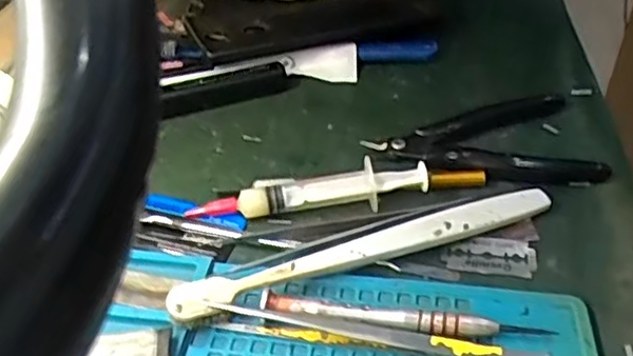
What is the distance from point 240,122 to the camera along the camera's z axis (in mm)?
395

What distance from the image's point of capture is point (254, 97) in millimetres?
407

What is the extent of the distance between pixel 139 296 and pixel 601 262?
202mm

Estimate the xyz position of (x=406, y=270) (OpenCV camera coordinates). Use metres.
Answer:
(0.040, 0.041, 0.301)

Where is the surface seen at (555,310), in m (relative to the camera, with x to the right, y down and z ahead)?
(0.098, 0.054, 0.281)

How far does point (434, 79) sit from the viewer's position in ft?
1.416

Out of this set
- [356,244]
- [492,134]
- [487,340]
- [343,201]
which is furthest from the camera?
[492,134]

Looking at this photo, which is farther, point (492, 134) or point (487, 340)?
point (492, 134)

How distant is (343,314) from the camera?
269 mm

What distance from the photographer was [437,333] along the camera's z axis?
0.874 ft

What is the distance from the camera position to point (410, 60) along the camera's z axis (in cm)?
45.0

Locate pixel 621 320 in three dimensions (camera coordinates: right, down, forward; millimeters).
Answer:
(125, 58, 278)

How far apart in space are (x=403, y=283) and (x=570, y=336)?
6.9 cm

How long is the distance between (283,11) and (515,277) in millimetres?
278

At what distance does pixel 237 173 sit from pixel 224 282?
0.095 metres

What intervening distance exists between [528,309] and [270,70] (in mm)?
212

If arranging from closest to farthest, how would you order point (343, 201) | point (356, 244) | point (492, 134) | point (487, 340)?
1. point (487, 340)
2. point (356, 244)
3. point (343, 201)
4. point (492, 134)

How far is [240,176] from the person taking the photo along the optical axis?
1.171ft

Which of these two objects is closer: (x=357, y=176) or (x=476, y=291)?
(x=476, y=291)

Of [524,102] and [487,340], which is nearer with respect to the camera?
[487,340]

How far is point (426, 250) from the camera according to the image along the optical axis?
0.307 meters

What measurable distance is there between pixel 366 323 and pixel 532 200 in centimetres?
11.5

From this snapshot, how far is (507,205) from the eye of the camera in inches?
12.83
